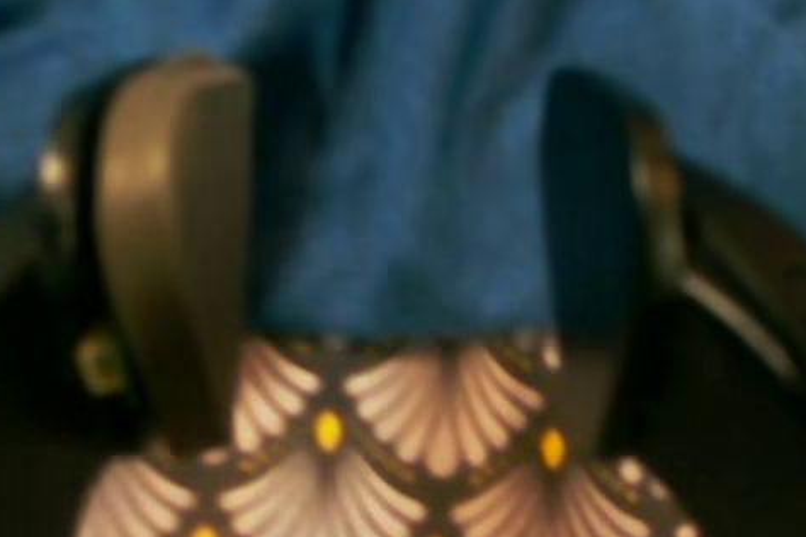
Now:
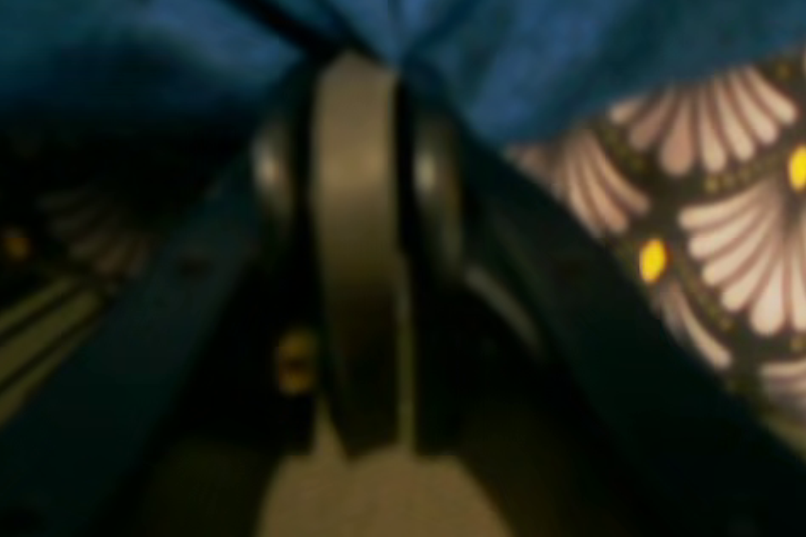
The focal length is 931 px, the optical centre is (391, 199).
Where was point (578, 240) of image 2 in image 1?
on the gripper
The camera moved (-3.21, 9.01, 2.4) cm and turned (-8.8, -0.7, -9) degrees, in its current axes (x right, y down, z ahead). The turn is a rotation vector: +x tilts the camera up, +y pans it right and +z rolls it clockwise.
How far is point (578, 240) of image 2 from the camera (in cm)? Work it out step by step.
Same point in image 1: it moves with the camera, so can't triangulate
Depth by eye ≈ 8.5 cm
